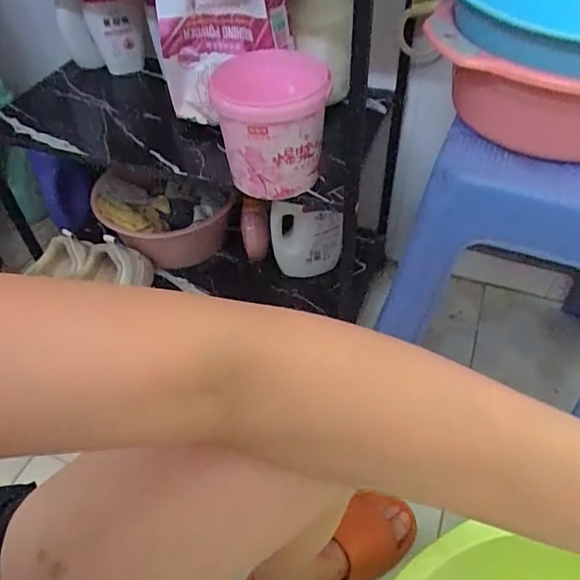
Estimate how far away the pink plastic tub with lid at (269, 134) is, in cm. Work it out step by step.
Endpoints: (269, 49), (269, 201)
Real size ~ 18.8 cm
Size in pixels = 201 - 49 = 152 px
Focal length ~ 510 px
Distance from the camera = focal length * real size / size in pixels = 510 * 18.8 / 152 = 63.1 cm
